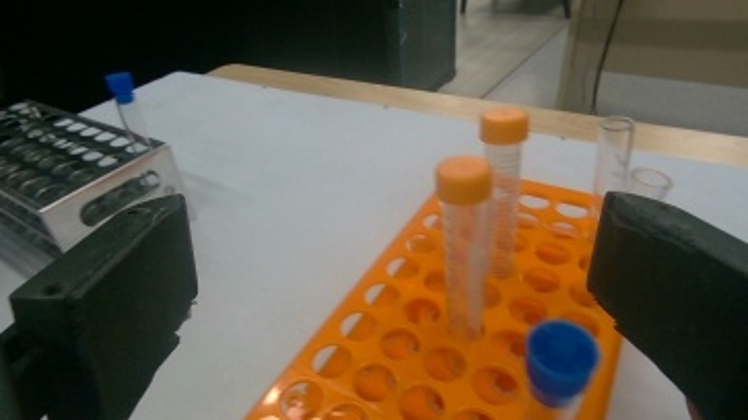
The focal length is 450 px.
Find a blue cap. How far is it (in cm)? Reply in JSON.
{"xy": [561, 346], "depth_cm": 10.9}
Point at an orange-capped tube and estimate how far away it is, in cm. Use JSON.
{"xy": [464, 176], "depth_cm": 16.0}
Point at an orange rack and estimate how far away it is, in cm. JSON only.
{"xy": [392, 394], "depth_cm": 18.6}
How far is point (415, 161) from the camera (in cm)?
42.6
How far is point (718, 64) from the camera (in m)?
1.26
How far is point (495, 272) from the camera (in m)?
0.23
